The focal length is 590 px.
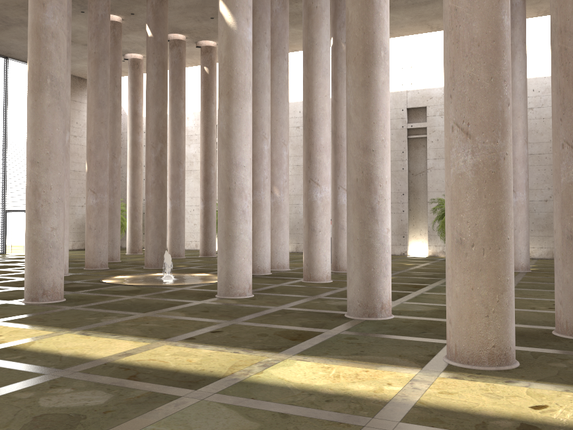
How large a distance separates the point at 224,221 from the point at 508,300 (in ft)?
24.5

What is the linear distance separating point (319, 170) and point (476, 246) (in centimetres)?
979

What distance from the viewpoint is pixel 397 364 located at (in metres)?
7.13

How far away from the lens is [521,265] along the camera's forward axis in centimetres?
2010

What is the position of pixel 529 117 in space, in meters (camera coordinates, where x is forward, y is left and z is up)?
(26.79, -11.08, 4.43)

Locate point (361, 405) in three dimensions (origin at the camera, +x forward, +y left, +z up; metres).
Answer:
(5.54, -0.70, -1.78)

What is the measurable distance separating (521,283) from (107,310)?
1125 centimetres

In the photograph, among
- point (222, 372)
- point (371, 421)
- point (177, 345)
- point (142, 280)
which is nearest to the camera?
point (371, 421)

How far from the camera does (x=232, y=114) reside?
1319cm

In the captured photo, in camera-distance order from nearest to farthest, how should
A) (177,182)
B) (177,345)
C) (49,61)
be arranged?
(177,345) < (49,61) < (177,182)

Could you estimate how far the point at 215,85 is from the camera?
28562mm

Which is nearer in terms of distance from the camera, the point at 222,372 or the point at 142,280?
the point at 222,372

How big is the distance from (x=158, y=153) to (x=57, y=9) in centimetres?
908

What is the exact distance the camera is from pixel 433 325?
9.73m

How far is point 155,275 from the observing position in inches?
729

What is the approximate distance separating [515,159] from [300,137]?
1377 centimetres

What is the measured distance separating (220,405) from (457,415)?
7.07ft

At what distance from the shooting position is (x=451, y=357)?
719cm

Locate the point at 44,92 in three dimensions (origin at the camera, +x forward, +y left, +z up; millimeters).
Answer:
(12306, 5151, 2613)

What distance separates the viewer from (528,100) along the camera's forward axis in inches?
1056

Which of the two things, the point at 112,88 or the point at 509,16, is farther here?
the point at 112,88

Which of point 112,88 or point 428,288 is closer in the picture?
point 428,288

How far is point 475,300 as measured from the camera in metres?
6.95
